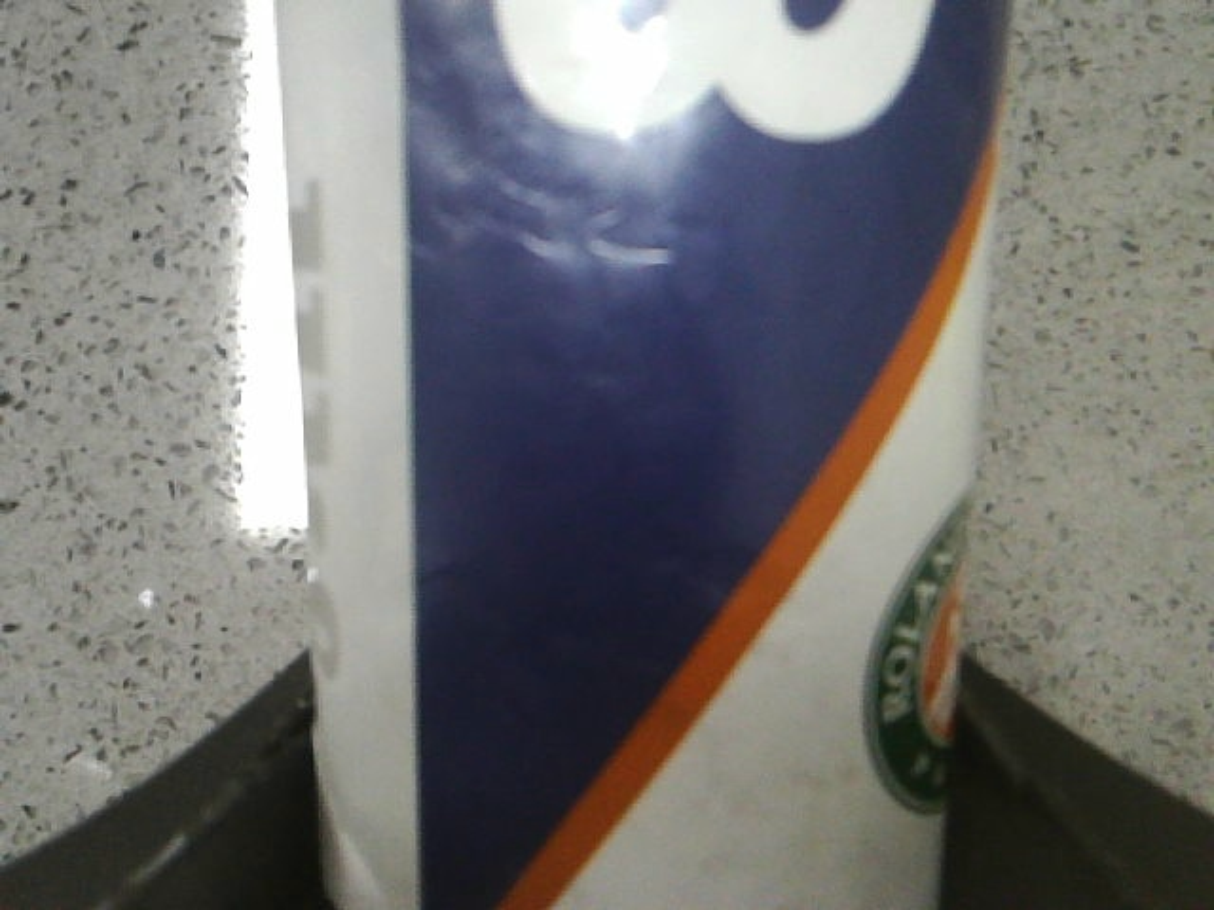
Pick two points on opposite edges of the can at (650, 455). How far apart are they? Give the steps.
True span ≈ 6.1 cm
Edge pixels: (310, 455), (974, 455)
Span in the image = 974 − 310 = 664 px
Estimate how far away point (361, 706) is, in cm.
8.4
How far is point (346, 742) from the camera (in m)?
0.09
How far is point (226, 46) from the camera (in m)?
0.14
